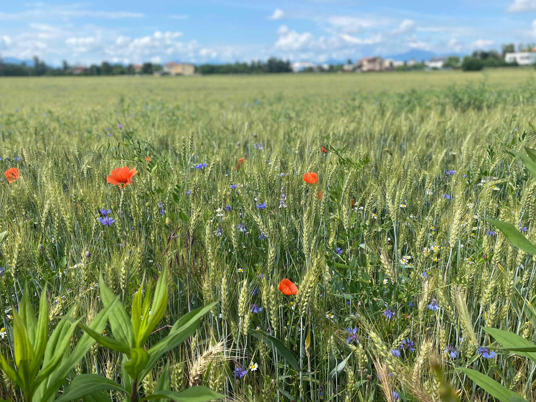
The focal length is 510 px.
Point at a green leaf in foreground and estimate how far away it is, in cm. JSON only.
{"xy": [277, 347], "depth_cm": 70.4}
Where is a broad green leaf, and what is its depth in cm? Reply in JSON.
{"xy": [41, 327], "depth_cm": 69.3}
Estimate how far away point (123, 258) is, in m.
0.70
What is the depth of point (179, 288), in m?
0.71
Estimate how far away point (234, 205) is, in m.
0.72
